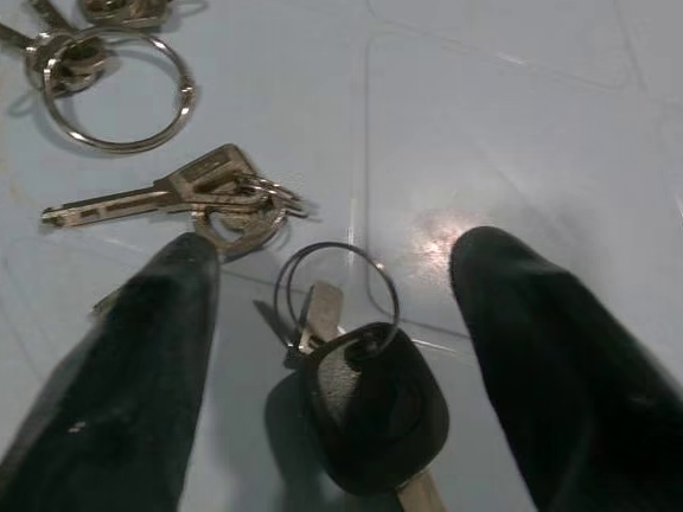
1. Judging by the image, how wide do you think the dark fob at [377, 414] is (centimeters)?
2.8
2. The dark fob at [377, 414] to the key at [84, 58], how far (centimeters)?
12.2
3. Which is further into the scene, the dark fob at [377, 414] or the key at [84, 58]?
key
